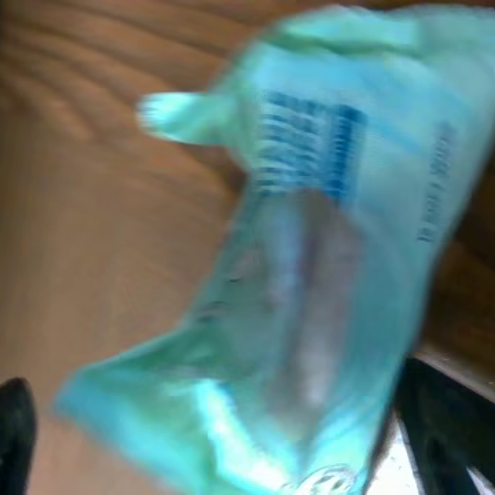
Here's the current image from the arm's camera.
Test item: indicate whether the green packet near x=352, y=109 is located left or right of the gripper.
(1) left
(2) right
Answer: 2
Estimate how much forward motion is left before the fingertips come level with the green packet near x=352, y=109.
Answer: 1.0 centimetres
